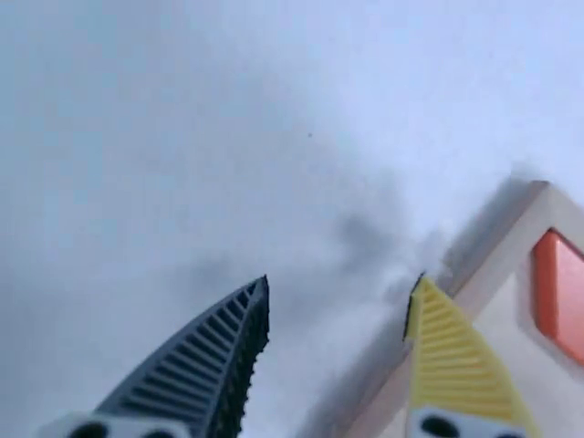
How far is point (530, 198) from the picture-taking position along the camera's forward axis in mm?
135

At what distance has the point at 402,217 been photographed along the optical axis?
133mm

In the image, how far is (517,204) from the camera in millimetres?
135

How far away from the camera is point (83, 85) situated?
4.80 inches

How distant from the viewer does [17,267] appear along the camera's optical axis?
4.98 inches

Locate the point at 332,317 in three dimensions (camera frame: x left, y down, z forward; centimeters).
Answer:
(-1.3, 3.2, 13.5)

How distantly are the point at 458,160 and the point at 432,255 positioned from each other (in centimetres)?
3.2

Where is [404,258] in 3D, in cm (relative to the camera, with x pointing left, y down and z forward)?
(-3.7, 1.3, 13.4)

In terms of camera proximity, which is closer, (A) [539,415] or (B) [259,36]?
(B) [259,36]

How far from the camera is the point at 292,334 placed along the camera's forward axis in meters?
0.135

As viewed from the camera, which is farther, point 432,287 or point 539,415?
point 539,415

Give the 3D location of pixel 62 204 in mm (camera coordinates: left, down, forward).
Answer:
(69, -4, 125)

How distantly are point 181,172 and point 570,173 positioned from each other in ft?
0.412

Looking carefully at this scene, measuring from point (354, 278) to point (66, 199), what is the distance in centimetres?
9.3

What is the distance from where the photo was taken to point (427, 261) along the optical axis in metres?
0.135

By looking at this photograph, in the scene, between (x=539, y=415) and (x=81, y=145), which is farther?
(x=539, y=415)

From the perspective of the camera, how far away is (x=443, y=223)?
0.134 metres

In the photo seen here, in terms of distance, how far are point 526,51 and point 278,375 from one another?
0.130 m

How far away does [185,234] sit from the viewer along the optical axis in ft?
0.423

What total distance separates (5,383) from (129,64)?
10.7 centimetres

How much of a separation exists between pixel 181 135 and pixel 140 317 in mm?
58
